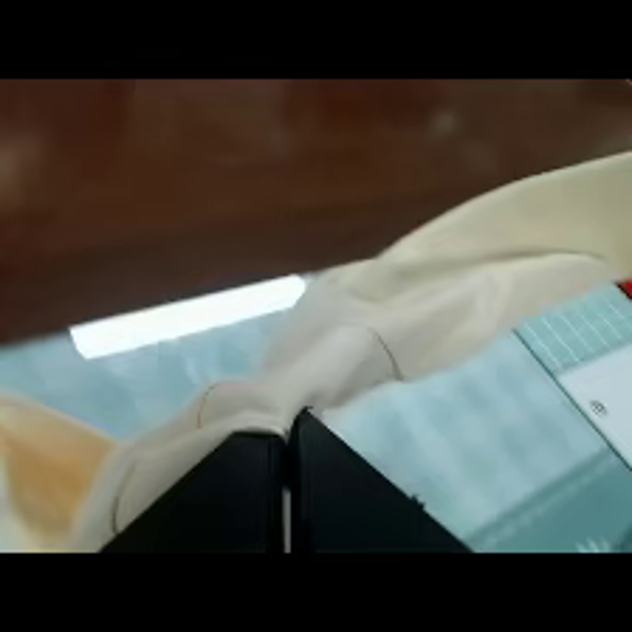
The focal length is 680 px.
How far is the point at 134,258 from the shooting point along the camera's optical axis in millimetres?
838

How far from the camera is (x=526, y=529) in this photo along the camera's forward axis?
0.80 m

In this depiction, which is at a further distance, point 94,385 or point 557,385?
point 557,385

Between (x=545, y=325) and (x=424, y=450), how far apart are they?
371mm

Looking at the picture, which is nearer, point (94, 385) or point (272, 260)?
point (94, 385)

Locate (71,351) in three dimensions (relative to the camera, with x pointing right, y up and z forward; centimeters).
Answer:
(-23.9, -2.6, 72.6)

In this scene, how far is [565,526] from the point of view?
0.82 metres

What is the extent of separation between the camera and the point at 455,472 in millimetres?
818

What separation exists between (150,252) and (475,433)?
47.2 centimetres

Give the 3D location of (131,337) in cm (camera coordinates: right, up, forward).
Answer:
(-18.4, -1.1, 76.5)

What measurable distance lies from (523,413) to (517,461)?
84mm

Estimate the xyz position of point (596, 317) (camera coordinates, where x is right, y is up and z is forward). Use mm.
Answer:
(504, 16, 1132)

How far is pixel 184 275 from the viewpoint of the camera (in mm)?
850

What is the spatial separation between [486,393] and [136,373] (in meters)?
0.47

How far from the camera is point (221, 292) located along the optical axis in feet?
2.81

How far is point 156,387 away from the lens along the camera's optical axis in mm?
740

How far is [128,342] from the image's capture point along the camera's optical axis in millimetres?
759

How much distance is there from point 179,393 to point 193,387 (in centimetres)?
1.8

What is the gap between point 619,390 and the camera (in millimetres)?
1028

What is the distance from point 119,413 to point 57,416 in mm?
65
